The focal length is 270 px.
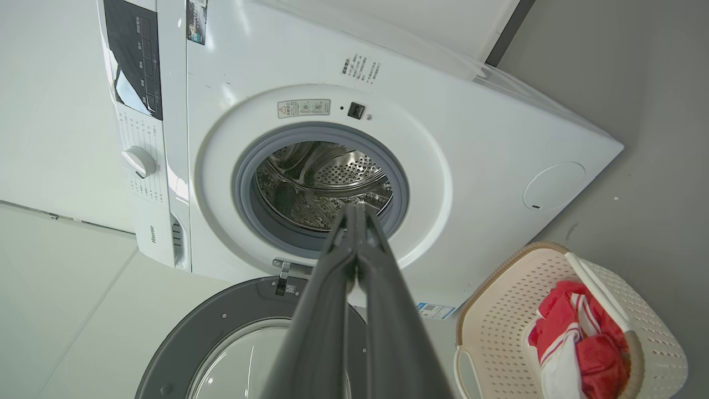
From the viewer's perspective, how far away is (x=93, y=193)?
121.3 cm

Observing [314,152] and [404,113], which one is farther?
[314,152]

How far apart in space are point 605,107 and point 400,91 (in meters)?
0.46

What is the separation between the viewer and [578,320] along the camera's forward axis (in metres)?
0.41

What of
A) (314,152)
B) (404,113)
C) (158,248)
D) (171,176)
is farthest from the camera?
(314,152)

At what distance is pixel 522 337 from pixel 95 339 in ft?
4.44

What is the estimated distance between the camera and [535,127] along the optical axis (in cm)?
42.1

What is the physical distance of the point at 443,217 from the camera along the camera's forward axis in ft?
1.78

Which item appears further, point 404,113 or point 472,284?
point 472,284

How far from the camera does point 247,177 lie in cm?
50.4

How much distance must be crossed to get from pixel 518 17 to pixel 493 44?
95mm

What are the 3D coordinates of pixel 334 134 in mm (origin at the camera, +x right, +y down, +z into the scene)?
(-29, -104, 449)

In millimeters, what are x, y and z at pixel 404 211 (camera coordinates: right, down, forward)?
(106, 27, 552)

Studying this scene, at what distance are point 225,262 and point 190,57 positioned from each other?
43.8 cm

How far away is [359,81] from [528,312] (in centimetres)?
55.8

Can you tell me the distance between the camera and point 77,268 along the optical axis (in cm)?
112.2

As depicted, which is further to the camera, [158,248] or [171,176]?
[158,248]

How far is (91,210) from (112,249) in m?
0.23

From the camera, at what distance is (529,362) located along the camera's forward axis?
534 millimetres

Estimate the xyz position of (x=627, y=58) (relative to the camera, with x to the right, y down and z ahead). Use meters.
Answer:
(0.532, -0.269, 0.496)

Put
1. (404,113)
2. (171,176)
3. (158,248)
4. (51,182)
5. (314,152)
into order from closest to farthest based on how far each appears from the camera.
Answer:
1. (404,113)
2. (171,176)
3. (158,248)
4. (314,152)
5. (51,182)

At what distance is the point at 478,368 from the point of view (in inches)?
20.37

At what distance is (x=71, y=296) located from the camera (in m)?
1.03
